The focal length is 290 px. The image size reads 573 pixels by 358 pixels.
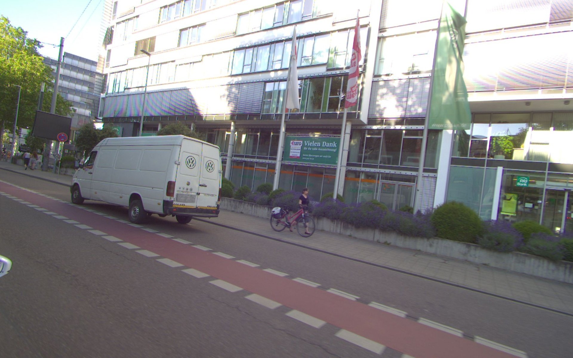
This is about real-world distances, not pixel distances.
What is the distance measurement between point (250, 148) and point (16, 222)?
21679mm

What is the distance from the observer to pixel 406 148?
26.7 metres

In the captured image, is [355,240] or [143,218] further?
[355,240]

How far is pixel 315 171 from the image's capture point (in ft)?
79.8

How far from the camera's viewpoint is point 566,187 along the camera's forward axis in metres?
15.4

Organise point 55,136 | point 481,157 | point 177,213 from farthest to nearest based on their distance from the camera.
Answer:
point 55,136 > point 481,157 > point 177,213

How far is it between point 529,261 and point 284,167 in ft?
62.1

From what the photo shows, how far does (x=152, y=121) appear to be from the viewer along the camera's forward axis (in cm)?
3287

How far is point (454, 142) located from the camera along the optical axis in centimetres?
1834

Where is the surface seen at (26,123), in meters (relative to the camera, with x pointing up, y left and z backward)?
(9.71, 41.19, -46.39)

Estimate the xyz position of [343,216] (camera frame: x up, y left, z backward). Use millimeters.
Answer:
(-1081, -2150, -11340)

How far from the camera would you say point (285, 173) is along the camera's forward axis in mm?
24825

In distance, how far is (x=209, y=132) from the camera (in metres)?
30.0

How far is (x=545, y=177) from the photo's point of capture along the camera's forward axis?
16.1 meters

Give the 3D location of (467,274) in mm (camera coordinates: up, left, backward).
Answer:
(-2195, -4677, -7660)

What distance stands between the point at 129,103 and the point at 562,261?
39554mm

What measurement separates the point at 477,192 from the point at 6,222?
20.7m

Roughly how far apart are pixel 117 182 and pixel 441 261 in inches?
402

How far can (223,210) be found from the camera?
8.87m

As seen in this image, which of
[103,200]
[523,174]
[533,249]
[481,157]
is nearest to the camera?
[533,249]

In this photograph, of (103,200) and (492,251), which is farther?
(103,200)

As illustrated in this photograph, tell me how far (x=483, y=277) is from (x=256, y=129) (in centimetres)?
2332
